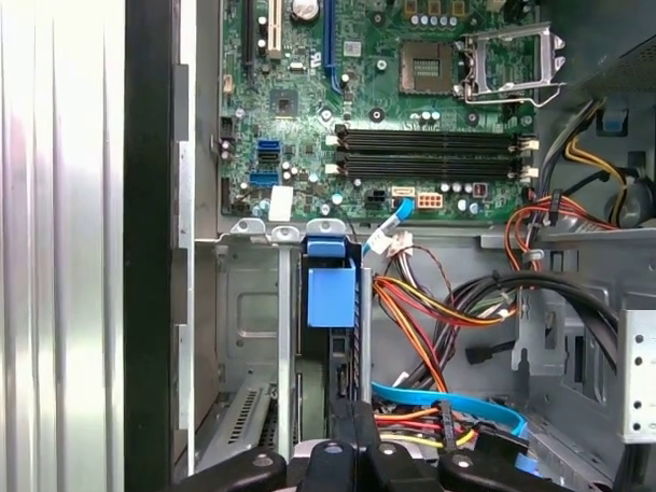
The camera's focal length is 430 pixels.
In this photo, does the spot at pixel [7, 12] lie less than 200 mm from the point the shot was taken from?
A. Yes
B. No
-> B.
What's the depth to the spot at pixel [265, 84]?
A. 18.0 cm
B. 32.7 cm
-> B.
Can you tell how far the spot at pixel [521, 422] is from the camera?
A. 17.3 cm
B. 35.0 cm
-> A.
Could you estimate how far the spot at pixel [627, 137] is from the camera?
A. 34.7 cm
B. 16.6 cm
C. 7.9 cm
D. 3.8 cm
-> A.
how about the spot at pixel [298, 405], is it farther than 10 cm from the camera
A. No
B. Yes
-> B.
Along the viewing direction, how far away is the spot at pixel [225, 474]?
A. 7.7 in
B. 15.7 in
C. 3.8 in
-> C.
